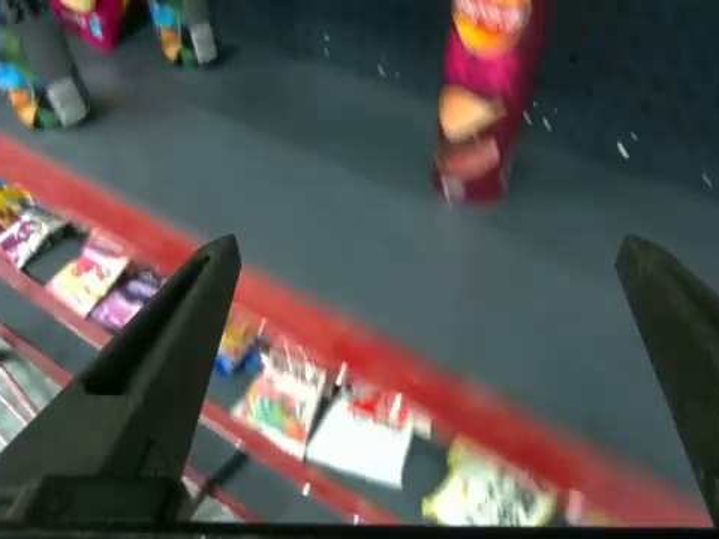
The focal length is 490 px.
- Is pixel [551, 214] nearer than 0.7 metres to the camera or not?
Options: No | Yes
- Yes
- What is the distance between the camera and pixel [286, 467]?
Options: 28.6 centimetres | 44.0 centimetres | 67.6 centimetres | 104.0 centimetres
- 67.6 centimetres
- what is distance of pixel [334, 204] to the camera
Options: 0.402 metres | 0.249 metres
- 0.402 metres
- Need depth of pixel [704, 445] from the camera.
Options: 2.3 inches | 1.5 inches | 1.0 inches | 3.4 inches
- 3.4 inches
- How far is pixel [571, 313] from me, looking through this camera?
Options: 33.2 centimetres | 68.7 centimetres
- 33.2 centimetres
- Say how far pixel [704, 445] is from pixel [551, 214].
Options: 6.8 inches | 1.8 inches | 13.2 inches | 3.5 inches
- 13.2 inches
